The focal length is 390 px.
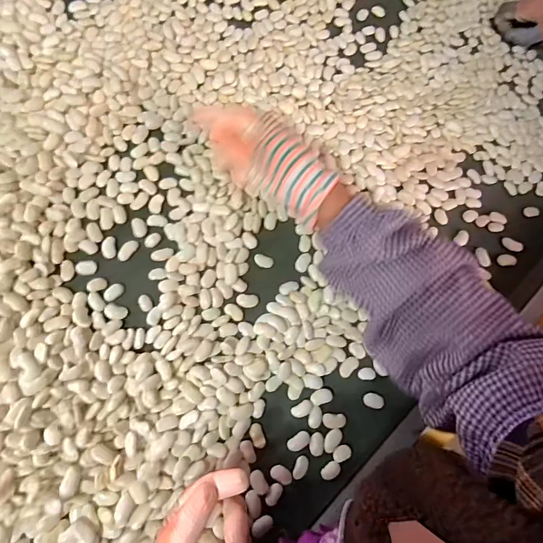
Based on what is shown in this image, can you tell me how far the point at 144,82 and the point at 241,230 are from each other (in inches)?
8.87

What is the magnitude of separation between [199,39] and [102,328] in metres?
0.39

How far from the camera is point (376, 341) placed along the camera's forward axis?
1.161 ft

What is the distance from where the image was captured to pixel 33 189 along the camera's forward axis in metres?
0.42

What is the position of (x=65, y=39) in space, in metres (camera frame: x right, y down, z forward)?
(-0.257, -0.290, 0.472)

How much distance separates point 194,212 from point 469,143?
39.2 centimetres

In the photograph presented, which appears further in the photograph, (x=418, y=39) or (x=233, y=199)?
(x=418, y=39)

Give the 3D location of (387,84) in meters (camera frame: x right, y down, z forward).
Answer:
(0.162, -0.260, 0.537)

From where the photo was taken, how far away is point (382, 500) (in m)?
0.25

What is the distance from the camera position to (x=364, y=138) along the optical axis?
508mm

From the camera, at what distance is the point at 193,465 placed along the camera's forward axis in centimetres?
37.9

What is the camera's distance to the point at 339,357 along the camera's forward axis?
0.43m

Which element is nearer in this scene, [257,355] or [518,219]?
[257,355]

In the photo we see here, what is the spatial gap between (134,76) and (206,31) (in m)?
0.12

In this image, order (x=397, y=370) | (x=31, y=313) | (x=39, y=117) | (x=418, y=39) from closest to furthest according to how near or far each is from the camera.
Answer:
(x=397, y=370), (x=31, y=313), (x=39, y=117), (x=418, y=39)

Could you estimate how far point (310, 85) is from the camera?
1.704 ft

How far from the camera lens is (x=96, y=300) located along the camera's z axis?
1.357 feet

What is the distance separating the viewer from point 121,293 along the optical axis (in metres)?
0.42

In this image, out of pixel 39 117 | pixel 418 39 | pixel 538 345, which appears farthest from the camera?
pixel 418 39

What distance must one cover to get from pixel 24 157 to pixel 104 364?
24.5cm

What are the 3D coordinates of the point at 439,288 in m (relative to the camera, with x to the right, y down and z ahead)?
(0.133, 0.014, 0.311)

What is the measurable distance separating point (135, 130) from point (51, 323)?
0.802ft

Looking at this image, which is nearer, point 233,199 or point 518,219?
point 233,199
